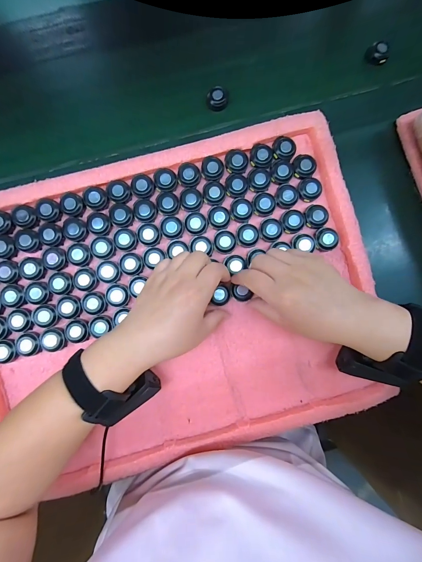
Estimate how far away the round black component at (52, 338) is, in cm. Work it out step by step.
Edges: (39, 340), (65, 340)
Physical span ≈ 3.2 cm
Span in the image = 65 − 39 = 26 px
Focal length ≈ 260 px
Distance from the camera = focal length × physical span / span in the image = 260 × 3.2 / 26 = 32.0 cm
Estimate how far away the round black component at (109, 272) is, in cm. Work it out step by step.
Edges: (96, 272), (120, 272)
Physical span ≈ 3.1 cm
Span in the image = 120 − 96 = 24 px
Distance from the camera = focal length × physical span / span in the image = 260 × 3.1 / 24 = 33.6 cm
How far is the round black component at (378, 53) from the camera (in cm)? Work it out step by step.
Edges: (364, 53), (389, 53)
Physical span ≈ 3.5 cm
Span in the image = 389 − 364 = 25 px
Distance from the camera = focal length × physical span / span in the image = 260 × 3.5 / 25 = 36.4 cm
